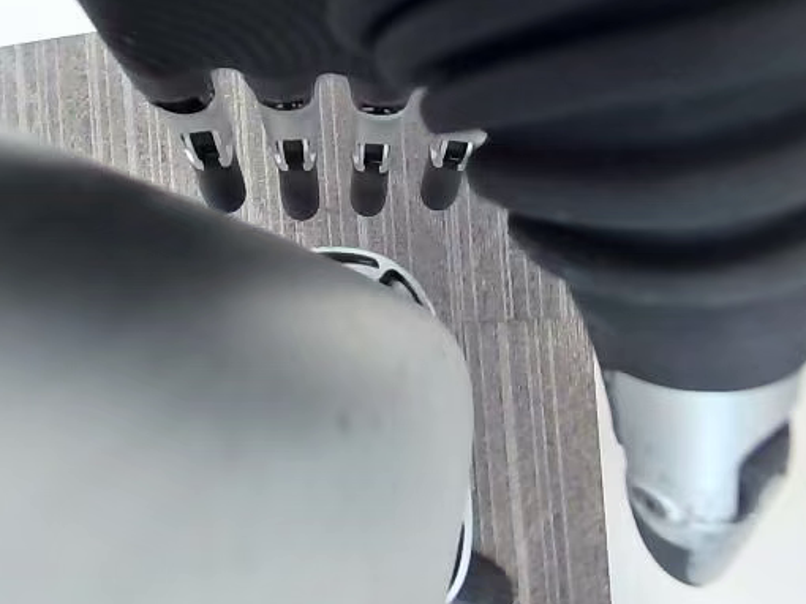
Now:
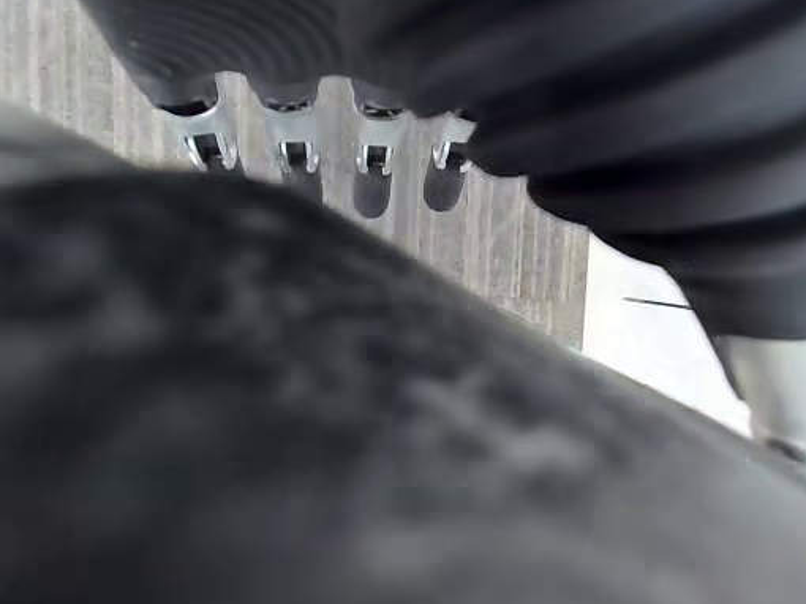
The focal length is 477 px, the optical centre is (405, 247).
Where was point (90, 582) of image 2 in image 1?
out of view
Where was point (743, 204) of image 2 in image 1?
moved
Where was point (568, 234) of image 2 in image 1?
hidden
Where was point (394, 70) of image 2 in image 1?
on the gripper
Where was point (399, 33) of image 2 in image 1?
on the gripper
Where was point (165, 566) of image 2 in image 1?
out of view
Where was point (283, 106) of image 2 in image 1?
on the gripper
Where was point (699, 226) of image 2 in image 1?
on the gripper
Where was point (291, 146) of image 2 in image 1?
on the gripper
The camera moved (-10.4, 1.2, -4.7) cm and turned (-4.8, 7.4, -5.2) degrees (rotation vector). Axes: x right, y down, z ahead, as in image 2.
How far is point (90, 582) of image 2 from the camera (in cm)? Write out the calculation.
Same point in image 1: out of view, so can't triangulate
Estimated depth ≈ 4.7 cm
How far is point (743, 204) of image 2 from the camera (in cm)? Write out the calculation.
Same point in image 1: it moved, so can't triangulate
Estimated depth ≈ 6.1 cm
